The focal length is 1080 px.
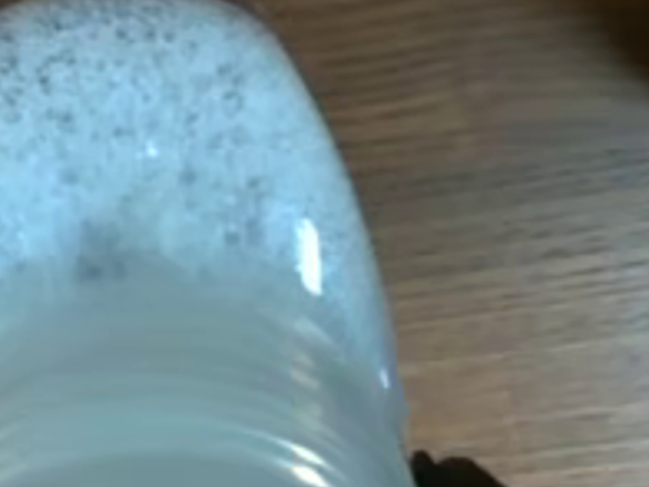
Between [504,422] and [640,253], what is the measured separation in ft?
0.140

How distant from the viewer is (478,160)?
20.3cm

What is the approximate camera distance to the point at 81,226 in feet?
0.281

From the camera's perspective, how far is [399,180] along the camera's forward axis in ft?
0.663

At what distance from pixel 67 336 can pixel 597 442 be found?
171mm

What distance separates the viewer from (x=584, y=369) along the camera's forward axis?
0.224 meters

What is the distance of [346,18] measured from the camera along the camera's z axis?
189mm

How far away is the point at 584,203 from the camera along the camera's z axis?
21.0 centimetres

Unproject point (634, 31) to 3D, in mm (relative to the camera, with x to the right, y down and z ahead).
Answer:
(55, -38, 199)

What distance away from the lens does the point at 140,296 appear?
8.3 cm

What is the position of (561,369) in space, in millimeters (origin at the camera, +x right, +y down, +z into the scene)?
(45, 24, 223)

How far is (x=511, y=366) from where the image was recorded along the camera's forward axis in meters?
0.221

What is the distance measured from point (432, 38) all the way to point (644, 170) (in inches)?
1.93

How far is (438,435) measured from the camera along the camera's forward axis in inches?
8.85

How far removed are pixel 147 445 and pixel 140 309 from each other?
0.012 m

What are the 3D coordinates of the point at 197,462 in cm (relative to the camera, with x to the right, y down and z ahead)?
(-0.9, 1.5, 7.5)
